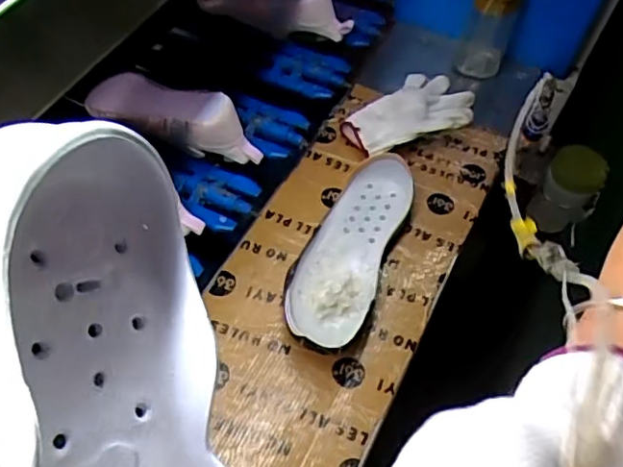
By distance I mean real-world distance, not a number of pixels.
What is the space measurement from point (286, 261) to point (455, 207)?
222 millimetres

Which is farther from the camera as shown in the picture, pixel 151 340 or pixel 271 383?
pixel 271 383

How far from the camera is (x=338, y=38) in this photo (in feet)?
2.752

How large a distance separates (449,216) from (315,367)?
25.1 centimetres

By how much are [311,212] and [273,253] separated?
0.228 ft

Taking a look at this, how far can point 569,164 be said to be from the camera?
827 millimetres

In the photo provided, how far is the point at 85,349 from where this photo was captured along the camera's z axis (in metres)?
0.194

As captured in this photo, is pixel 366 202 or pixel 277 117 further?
pixel 277 117

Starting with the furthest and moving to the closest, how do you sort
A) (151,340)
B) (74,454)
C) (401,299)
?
1. (401,299)
2. (151,340)
3. (74,454)

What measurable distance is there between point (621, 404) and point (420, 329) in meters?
0.424

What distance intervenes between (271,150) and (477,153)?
265 mm

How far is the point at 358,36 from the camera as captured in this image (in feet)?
2.908

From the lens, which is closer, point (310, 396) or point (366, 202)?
point (310, 396)

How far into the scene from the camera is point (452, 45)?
2.824 ft

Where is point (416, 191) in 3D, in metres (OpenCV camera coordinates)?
(0.129, -0.051, 0.743)

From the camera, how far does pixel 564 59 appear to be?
928mm

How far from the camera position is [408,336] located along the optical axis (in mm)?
655

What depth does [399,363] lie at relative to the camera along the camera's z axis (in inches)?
25.07

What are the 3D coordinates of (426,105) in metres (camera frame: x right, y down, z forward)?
(0.147, -0.164, 0.777)

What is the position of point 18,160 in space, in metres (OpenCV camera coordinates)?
(-0.087, -0.022, 0.179)

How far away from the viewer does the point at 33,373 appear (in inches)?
7.01

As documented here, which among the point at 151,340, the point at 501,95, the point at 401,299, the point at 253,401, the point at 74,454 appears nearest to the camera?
the point at 74,454

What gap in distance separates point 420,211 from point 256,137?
0.238m
